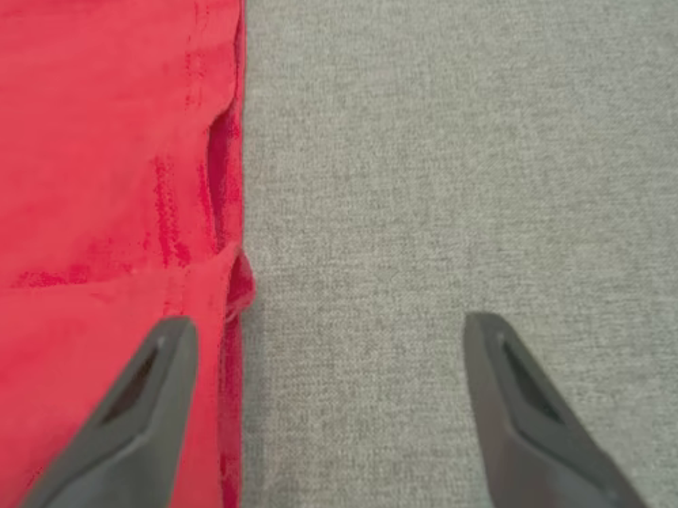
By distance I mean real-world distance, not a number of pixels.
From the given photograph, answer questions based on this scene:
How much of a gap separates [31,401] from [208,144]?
93mm

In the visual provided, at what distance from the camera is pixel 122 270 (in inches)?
7.30

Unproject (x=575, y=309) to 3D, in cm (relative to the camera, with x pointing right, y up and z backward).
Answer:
(6.1, -1.4, -17.8)

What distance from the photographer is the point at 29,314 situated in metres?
0.172

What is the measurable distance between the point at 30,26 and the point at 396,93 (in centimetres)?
15.1

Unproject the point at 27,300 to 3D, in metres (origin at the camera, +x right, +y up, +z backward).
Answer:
(-0.084, -0.013, -0.176)

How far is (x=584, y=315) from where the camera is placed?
177 mm

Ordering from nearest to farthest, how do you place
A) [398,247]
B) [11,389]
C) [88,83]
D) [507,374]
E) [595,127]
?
[507,374]
[11,389]
[398,247]
[595,127]
[88,83]

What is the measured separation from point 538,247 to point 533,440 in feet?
0.375

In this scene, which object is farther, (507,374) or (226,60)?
(226,60)

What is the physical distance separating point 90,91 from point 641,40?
0.638 ft

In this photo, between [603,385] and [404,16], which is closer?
[603,385]

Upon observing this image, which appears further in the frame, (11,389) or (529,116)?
(529,116)

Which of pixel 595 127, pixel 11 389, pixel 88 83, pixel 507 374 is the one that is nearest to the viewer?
pixel 507 374

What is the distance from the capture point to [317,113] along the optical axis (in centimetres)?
22.5

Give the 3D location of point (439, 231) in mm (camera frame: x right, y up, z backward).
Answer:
(28, 6, -194)

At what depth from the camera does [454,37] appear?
0.245 metres

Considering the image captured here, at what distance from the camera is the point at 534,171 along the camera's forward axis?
0.673 feet

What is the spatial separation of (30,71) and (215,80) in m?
0.076

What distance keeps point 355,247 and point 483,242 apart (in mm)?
36

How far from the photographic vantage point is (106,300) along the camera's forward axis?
17.5 cm

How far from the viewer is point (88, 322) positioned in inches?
6.75

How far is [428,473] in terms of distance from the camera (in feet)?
0.512
